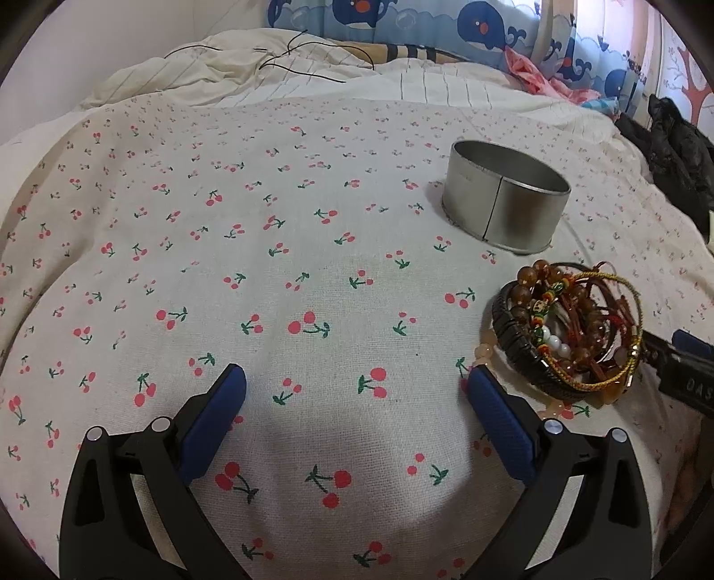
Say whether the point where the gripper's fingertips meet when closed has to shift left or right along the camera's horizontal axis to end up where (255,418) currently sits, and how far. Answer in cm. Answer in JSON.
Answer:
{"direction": "left", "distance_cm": 3.8}

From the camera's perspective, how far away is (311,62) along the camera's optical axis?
578 millimetres

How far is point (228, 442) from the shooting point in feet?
0.279

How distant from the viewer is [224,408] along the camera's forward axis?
0.084 metres

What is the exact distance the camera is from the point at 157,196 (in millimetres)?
193

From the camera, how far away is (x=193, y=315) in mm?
124

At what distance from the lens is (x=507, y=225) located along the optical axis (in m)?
0.158

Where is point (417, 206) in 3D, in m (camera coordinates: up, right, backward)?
(0.061, 0.045, -0.189)

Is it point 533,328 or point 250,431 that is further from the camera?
point 533,328

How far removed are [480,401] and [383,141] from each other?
281 millimetres

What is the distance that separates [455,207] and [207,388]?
18.6 centimetres

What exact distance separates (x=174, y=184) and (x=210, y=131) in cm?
13.4

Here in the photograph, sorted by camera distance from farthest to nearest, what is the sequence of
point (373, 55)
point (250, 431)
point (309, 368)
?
point (373, 55)
point (309, 368)
point (250, 431)

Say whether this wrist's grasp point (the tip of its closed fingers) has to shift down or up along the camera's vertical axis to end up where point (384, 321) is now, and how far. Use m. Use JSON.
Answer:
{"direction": "up", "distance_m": 0.021}

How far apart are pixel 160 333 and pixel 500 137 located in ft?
1.518

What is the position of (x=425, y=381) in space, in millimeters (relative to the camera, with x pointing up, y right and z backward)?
(-38, 29, -108)

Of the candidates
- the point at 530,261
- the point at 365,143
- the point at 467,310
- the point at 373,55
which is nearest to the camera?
the point at 467,310

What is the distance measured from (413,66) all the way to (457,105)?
335mm

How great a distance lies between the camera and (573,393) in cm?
9.1

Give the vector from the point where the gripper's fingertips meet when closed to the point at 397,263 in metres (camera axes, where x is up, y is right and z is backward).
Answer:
(0.050, 0.024, -0.020)

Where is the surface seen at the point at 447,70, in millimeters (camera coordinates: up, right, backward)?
(690, 289, -618)

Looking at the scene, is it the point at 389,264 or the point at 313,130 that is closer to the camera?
the point at 389,264

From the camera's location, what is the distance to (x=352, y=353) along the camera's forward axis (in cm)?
11.6

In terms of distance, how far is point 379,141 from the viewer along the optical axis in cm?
27.4

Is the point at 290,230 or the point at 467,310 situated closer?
the point at 467,310

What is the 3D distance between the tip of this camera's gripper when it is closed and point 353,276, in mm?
44

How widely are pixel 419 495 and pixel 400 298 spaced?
0.091 meters
